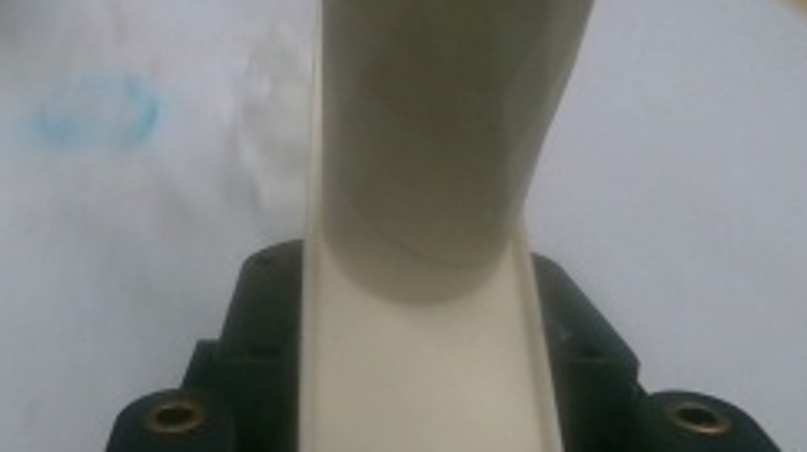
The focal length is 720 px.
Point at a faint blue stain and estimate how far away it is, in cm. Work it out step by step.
Location: (97, 114)
Endpoints: (37, 115), (156, 109)
Span in the image = √((156 − 37)² + (115 − 109)²) = 119 px
Real span ≈ 5.0 cm
Depth = focal length × real span ÷ span in the image = 720 × 5.0 ÷ 119 = 30.3 cm
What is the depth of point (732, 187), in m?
0.327
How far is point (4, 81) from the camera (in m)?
0.318
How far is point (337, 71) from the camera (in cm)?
7.3
